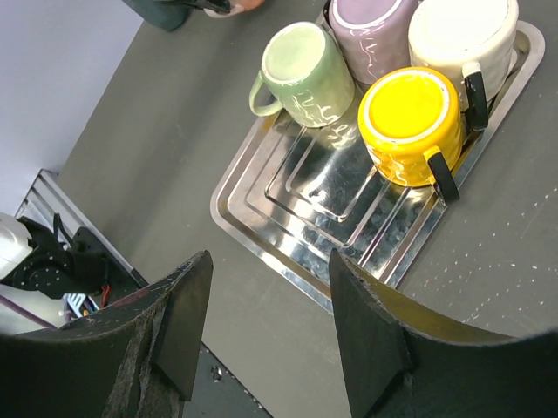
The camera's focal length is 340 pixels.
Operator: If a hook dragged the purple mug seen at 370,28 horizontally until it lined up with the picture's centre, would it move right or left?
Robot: left
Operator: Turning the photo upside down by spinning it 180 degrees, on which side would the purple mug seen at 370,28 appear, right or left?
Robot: left
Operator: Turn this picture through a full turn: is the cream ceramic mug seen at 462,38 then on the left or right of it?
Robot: right
